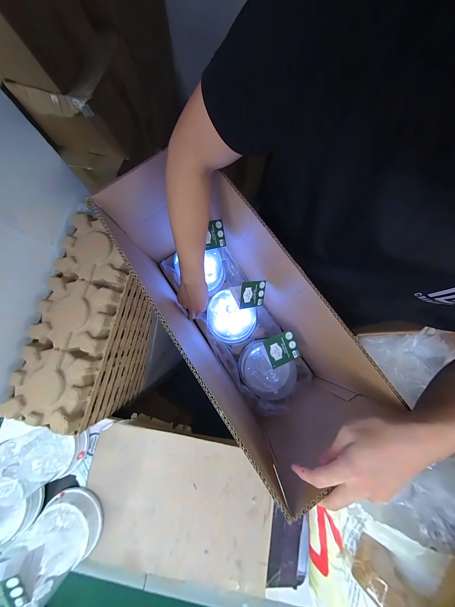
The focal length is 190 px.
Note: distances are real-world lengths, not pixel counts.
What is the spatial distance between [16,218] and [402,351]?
4.086 feet

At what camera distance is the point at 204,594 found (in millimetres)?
460

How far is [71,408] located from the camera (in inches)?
17.49

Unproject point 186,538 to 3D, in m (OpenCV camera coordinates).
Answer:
(-0.102, 0.580, 0.475)

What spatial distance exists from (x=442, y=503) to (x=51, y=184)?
1097 mm

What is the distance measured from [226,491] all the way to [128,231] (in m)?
0.687

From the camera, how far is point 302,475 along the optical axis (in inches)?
9.79

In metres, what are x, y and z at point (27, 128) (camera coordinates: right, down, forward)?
(-0.437, -0.382, 0.422)

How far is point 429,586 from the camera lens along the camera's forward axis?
0.302 meters

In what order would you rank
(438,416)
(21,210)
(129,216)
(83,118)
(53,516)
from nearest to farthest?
(438,416) → (129,216) → (53,516) → (21,210) → (83,118)

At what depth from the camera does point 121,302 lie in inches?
19.93

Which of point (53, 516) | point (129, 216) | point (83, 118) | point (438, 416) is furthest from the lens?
point (83, 118)

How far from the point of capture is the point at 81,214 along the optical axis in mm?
519

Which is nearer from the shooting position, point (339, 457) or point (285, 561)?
point (339, 457)

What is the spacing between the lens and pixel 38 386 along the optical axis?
17.87 inches

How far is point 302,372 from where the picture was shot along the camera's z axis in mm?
545

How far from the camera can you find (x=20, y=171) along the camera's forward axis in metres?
0.476

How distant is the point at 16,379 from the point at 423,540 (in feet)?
2.786

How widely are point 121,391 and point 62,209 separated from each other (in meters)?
0.588

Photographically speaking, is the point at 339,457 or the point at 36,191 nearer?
the point at 339,457

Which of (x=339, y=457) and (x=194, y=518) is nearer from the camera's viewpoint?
(x=339, y=457)

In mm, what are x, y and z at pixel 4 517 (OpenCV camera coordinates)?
(-431, 412, 372)

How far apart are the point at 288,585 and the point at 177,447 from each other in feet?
1.335
